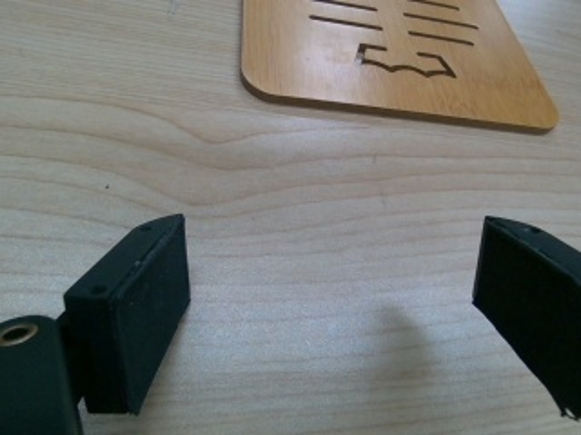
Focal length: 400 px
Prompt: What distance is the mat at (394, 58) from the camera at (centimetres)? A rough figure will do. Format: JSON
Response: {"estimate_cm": 17}

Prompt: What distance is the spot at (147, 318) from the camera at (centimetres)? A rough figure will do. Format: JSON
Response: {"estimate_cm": 7}

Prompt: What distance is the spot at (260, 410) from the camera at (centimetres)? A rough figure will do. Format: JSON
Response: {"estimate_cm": 10}

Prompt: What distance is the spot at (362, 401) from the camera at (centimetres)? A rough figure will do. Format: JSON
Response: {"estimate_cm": 10}

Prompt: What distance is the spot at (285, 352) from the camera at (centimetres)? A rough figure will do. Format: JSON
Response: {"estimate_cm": 10}

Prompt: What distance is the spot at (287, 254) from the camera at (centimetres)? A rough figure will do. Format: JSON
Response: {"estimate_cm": 12}

